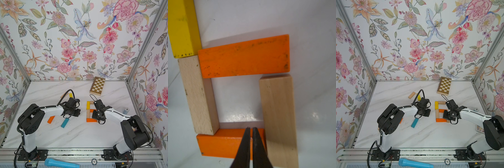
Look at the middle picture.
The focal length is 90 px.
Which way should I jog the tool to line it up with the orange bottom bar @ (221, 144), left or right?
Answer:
left
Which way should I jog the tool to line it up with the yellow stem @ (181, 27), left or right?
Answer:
left
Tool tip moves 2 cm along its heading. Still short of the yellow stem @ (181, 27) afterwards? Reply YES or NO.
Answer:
YES.
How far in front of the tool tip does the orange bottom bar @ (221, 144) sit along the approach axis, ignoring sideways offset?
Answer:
About 0.8 cm, forward only.
